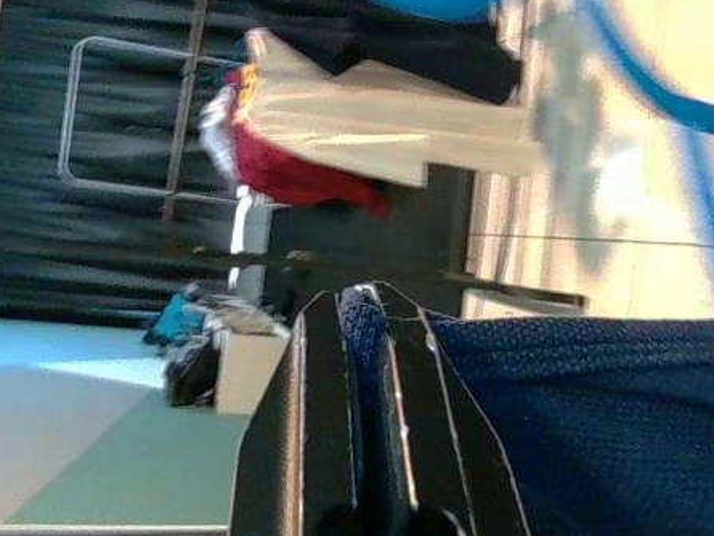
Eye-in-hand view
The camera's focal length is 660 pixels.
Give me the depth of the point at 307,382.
8.0 centimeters
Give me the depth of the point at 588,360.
11.1 centimeters
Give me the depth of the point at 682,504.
11.0 centimeters
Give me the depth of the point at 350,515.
6.8 centimeters
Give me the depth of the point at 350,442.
7.4 centimeters
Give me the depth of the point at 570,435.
10.7 centimeters
